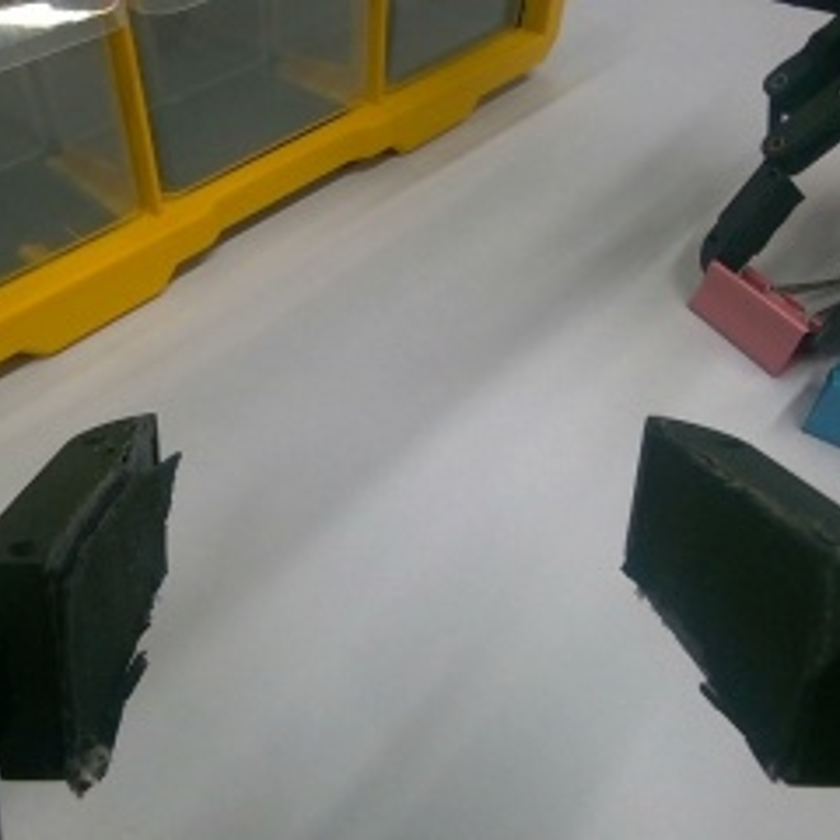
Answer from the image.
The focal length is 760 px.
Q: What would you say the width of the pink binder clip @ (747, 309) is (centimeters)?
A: around 2.0 centimeters
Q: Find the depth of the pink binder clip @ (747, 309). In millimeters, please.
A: around 258 millimeters
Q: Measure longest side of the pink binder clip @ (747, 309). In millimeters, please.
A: around 39 millimeters
